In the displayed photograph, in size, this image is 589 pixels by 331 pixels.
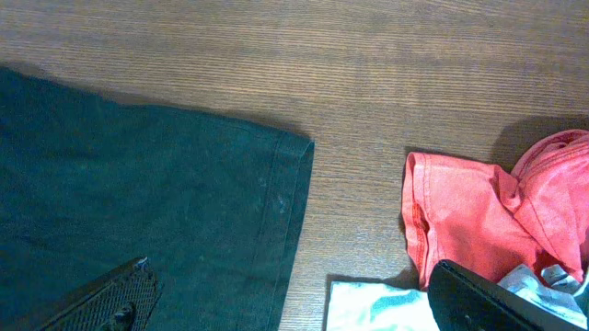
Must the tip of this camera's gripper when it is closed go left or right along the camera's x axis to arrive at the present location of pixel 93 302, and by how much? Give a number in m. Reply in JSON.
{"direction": "left", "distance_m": 0.045}

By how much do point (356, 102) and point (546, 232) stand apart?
0.189 metres

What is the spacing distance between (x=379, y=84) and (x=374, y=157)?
6.9 cm

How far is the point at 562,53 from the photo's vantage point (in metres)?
0.289

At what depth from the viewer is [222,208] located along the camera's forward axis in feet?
0.817

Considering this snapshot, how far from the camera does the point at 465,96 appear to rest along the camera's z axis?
278mm

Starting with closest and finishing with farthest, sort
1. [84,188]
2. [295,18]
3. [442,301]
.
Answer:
[442,301], [84,188], [295,18]

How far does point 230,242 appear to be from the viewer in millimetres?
247

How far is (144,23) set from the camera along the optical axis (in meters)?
0.264

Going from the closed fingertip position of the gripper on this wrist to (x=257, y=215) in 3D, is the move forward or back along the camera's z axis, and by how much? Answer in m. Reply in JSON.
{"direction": "forward", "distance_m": 0.156}

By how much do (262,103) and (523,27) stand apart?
0.266 meters

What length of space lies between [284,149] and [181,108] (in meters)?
0.096

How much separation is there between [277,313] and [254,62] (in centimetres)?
21.7

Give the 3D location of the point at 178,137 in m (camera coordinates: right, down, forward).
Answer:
(-0.096, -0.023, 0.251)

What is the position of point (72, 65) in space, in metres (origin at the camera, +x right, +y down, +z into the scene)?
(-0.190, -0.086, 0.256)

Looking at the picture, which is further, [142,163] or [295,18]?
[295,18]

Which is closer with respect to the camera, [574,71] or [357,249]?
[357,249]

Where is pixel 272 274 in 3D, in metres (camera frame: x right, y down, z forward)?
(-0.016, 0.091, 0.248)

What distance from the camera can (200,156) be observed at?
251 millimetres

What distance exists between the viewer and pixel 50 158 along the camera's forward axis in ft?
0.801

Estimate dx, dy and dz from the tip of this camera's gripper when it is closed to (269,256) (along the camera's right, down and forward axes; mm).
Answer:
(-19, 42, 154)

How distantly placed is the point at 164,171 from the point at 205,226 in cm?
5.8

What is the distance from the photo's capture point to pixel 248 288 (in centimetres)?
24.5

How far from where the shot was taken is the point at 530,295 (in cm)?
20.7

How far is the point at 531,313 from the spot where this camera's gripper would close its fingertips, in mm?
60

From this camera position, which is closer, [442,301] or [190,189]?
[442,301]

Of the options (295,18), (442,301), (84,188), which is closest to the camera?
(442,301)
